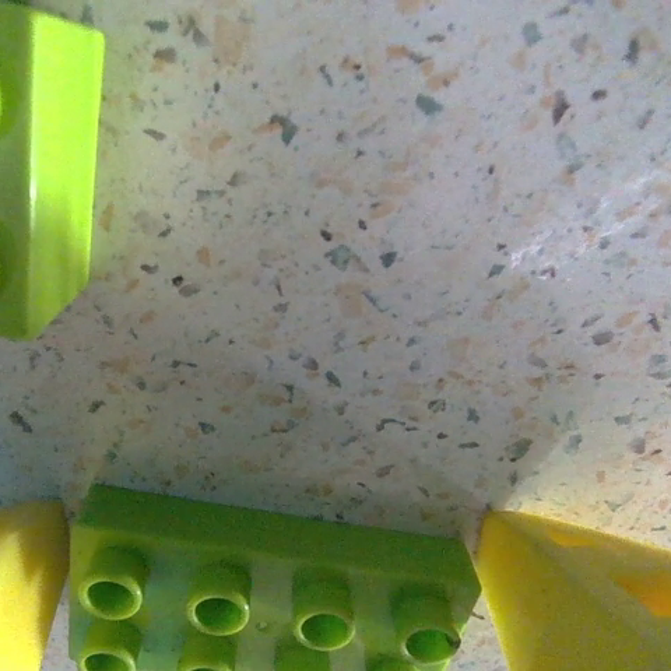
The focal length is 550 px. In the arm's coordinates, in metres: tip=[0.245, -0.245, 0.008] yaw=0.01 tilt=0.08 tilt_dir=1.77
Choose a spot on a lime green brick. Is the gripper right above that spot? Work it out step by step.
Lime green brick: pixel (266, 582)
Spot straight below the gripper: (272, 534)
Gap right in the image ≈ -0.001 m
Gap up in the image ≈ 0.000 m
Image right, in the arm's axes = (cos(yaw), sin(yaw)) = (cos(0.01), sin(0.01)) = (1.000, 0.010)
Image up, in the arm's axes = (-sin(yaw), cos(yaw)) = (-0.010, 1.000)
Move = gap right × image right + gap up × image up = -0.001 × (1.000, 0.010) + 0.000 × (-0.010, 1.000) = (-0.001, 0.000) m
New position = tip + move = (0.245, -0.245) + (-0.001, 0.000) = (0.244, -0.245) m
Distance to move = √((-0.001)² + 0.000²) = 0.001 m
Lined up (within 0.02 m)? 0.001 < 0.02, so yes
